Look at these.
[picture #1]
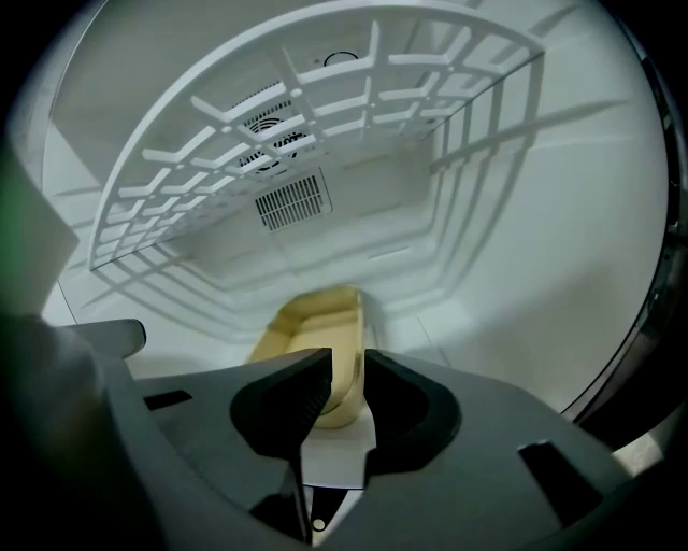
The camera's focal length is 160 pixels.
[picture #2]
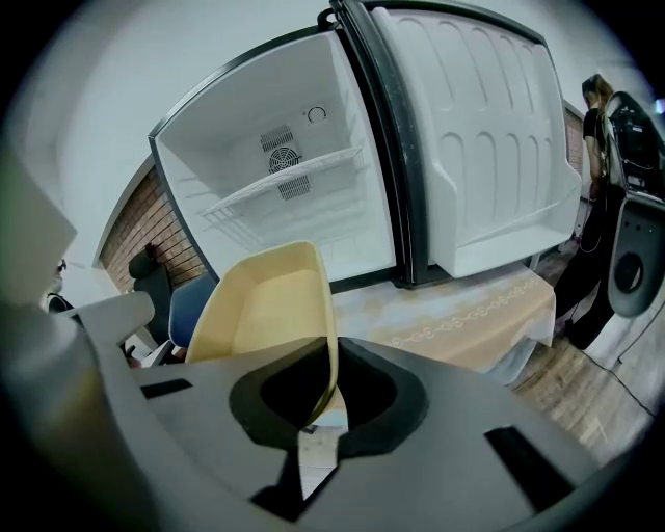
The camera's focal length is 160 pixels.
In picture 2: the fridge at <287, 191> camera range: 43.0 cm.
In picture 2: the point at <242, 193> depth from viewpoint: 27.8 cm.
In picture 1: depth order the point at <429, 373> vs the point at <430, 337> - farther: The point at <430, 337>.
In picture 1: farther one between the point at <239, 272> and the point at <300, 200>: The point at <239, 272>.
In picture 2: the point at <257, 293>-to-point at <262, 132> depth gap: 15.6 cm.
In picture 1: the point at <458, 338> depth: 15.0 cm.
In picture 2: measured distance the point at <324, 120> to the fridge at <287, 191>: 22.4 cm.
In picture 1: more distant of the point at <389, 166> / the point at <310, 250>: The point at <310, 250>.
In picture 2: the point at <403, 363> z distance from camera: 6.6 cm.
